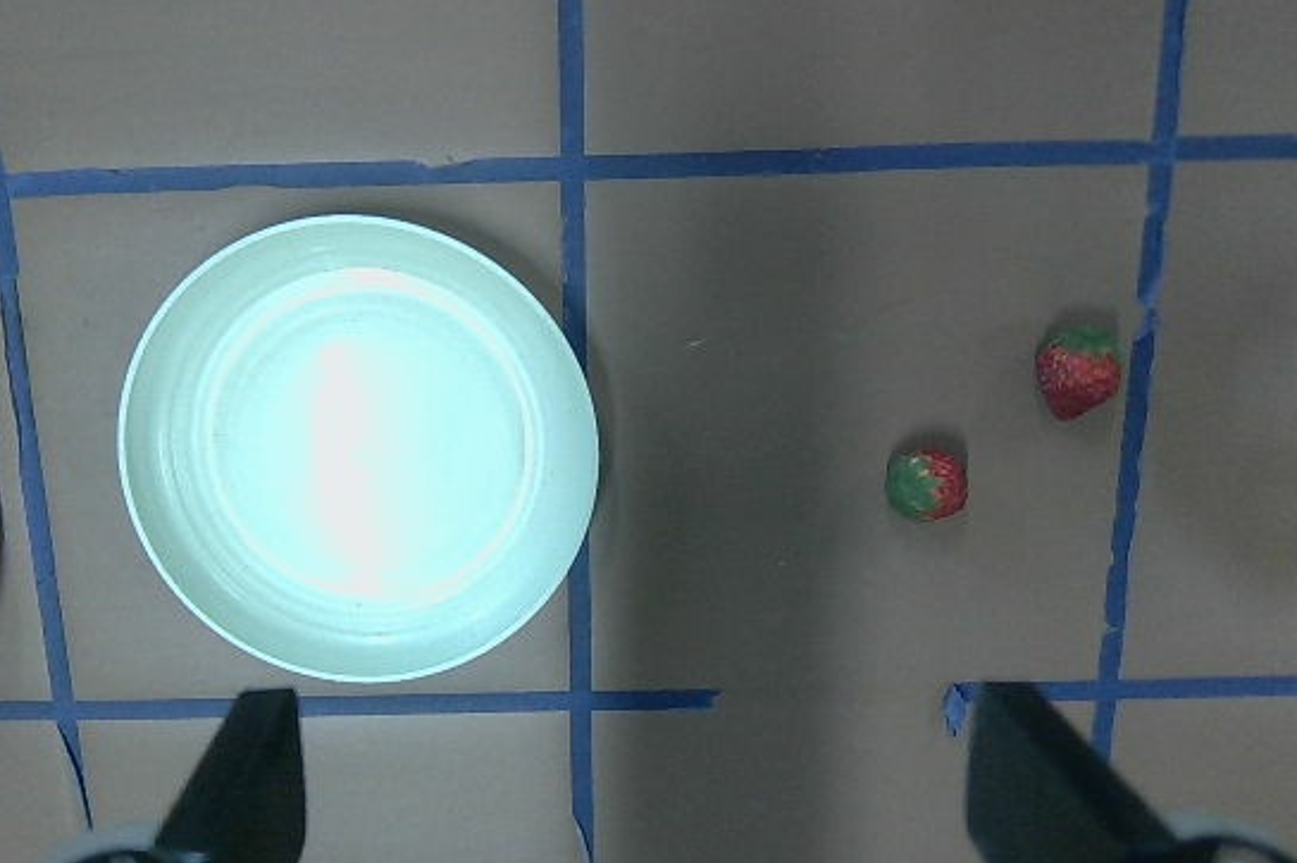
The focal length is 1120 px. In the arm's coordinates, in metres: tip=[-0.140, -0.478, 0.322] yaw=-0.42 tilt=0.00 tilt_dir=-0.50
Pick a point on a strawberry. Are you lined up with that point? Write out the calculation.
Strawberry: at (1076, 356)
Going straight down, the gripper lands at: (593, 382)
Gap right in the picture ≈ 0.191 m
Gap up in the picture ≈ 0.012 m
Picture right, in the arm's axes = (cos(yaw), sin(yaw)) = (cos(-0.42), sin(-0.42)) = (0.913, -0.408)
Picture up, in the arm's axes = (-sin(yaw), cos(yaw)) = (0.408, 0.913)
Move = gap right × picture right + gap up × picture up = 0.191 × (0.913, -0.408) + 0.012 × (0.408, 0.913) = (0.179, -0.067) m
New position = tip + move = (-0.140, -0.478) + (0.179, -0.067) = (0.039, -0.545) m
Length of the move = √(0.179² + (-0.067)²) = 0.191 m
Lined up (within 0.02 m)? 0.191 ≥ 0.02, so no
